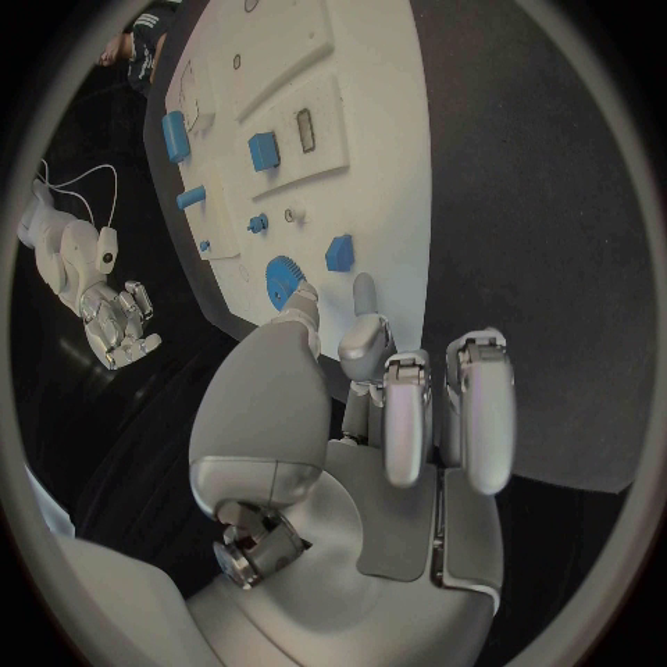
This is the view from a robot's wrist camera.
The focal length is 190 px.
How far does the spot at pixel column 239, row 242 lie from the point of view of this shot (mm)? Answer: 220 mm
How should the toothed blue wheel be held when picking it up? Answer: Grip it gently by opposite edges.
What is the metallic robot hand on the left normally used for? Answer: Grasping and moving objects.
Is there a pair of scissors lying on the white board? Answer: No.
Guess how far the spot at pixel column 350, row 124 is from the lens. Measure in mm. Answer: 91 mm
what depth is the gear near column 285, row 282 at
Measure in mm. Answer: 183 mm
